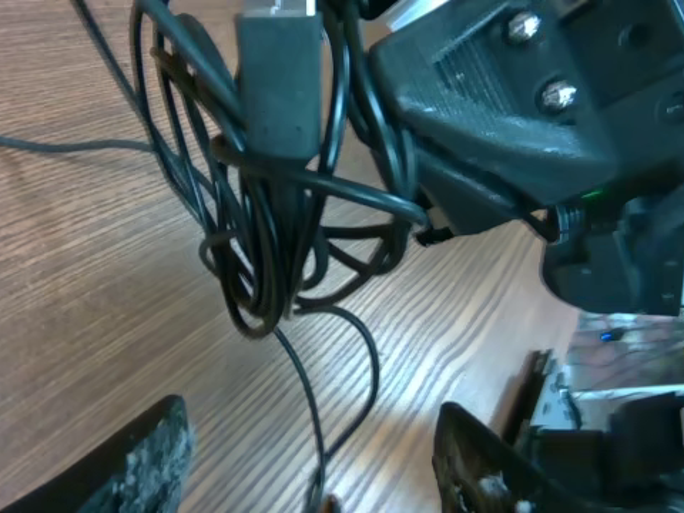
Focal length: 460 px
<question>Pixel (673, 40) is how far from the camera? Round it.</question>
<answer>12 centimeters</answer>
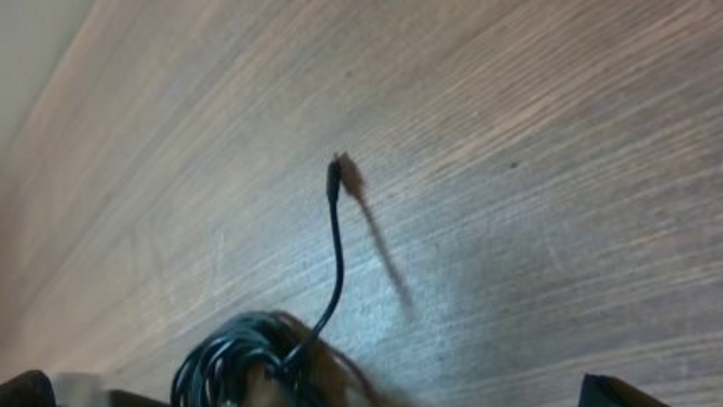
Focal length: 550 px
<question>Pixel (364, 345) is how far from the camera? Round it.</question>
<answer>26 centimeters</answer>
